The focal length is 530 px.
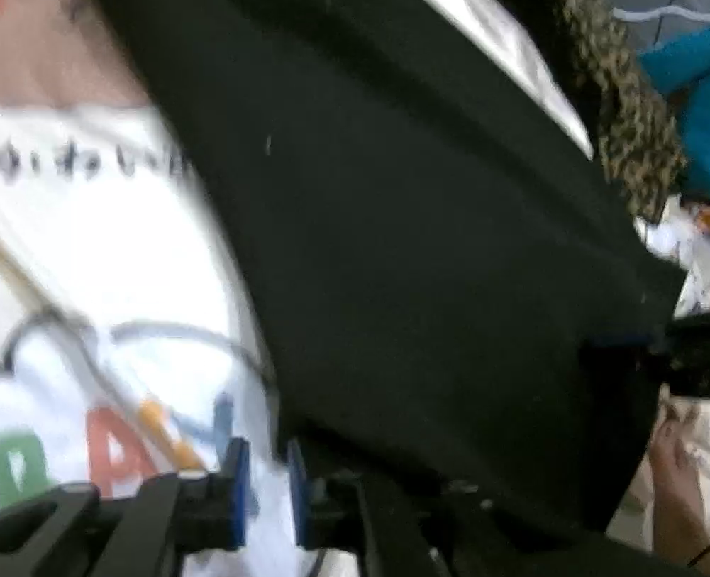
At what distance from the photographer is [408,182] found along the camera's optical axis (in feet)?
0.948

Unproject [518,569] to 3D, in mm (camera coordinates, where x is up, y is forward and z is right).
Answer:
(-40, 67, 26)

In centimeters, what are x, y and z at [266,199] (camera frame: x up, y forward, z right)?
(4.1, 23.5, -4.0)

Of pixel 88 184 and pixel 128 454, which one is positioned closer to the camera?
pixel 128 454

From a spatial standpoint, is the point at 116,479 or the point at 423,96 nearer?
the point at 116,479

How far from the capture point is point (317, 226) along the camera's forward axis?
24.5cm

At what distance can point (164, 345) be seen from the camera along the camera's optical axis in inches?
7.93

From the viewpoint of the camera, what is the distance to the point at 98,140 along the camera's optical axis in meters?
0.222

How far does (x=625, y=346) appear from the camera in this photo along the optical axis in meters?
0.319

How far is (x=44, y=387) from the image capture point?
169mm

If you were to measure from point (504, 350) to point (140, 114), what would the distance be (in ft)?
0.753

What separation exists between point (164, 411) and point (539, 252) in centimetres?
25.9

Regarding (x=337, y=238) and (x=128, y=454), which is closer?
(x=128, y=454)

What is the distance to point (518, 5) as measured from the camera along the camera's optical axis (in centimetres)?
53.0

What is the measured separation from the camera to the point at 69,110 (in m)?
0.218

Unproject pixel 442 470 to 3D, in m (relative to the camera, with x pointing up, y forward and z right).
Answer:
(-0.082, 0.229, 0.042)

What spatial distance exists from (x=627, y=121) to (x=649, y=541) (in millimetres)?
400

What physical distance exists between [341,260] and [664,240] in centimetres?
44.5

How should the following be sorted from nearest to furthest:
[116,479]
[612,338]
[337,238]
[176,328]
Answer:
[116,479]
[176,328]
[337,238]
[612,338]

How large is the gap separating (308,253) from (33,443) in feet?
0.472

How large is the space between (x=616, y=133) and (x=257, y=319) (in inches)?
17.71

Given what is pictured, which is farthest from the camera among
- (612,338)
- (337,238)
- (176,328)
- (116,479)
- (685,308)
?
(685,308)

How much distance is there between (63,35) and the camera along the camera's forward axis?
23.0 cm
